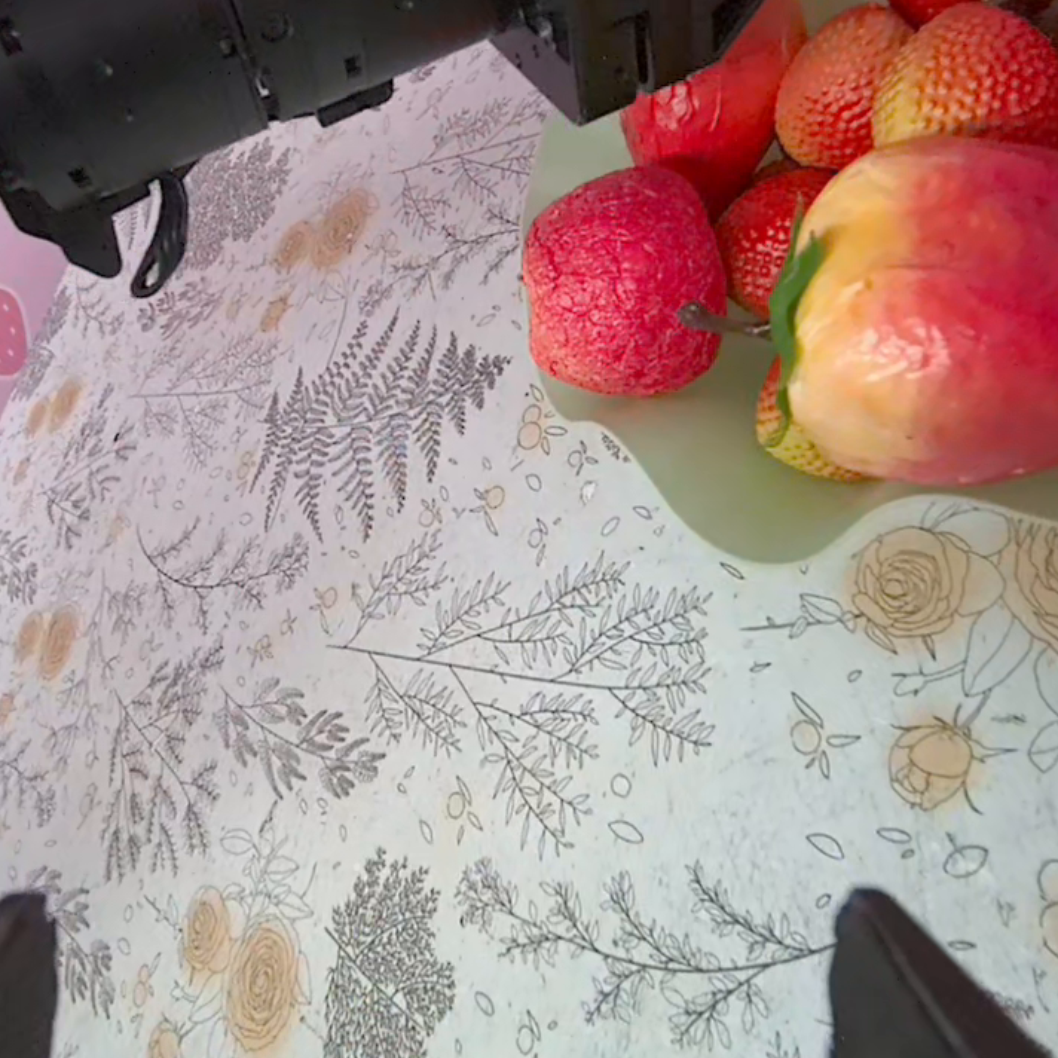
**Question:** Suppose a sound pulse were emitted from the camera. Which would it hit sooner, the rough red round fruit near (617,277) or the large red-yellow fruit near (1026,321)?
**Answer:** The large red-yellow fruit

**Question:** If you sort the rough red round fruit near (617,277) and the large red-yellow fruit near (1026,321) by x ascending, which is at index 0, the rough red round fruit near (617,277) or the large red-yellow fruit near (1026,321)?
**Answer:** The rough red round fruit

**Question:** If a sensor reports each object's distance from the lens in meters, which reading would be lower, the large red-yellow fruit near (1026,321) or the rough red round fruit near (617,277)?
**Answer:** The large red-yellow fruit

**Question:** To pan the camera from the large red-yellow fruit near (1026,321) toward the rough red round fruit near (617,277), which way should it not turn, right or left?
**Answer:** Right

